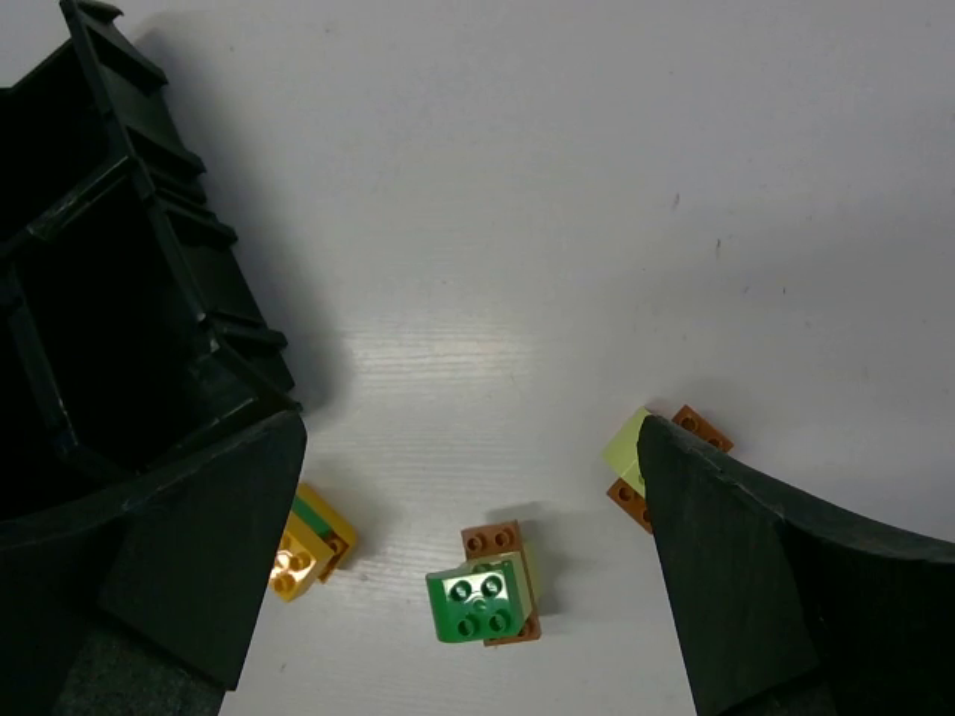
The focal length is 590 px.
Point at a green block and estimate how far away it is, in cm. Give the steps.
Position in the image: (475, 597)
Edges: (471, 565), (486, 638)
Apparent size = sqrt((486 - 471)^2 + (638 - 565)^2) = 75 px
True size: about 3.5 cm
Depth = focal length * true size / apparent size = 590 * 3.5 / 75 = 27.5 cm
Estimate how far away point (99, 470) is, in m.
0.36
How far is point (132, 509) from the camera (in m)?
0.09
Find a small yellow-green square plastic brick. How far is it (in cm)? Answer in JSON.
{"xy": [621, 448], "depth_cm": 28.6}
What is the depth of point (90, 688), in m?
0.07
